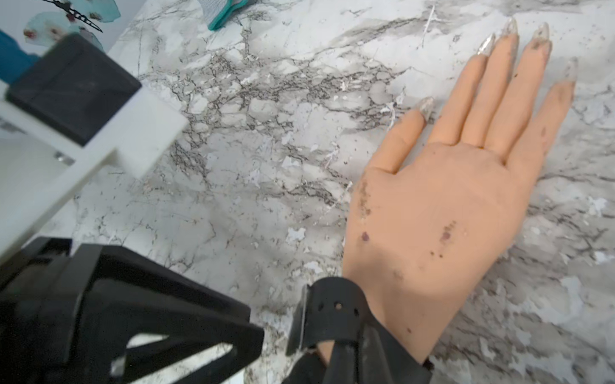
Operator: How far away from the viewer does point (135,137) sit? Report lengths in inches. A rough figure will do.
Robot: Approx. 4 in.
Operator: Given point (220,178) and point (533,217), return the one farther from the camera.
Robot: Point (220,178).
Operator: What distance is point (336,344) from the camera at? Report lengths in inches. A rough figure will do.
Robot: Approx. 3 in.
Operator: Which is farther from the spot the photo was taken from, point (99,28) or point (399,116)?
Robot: Point (99,28).
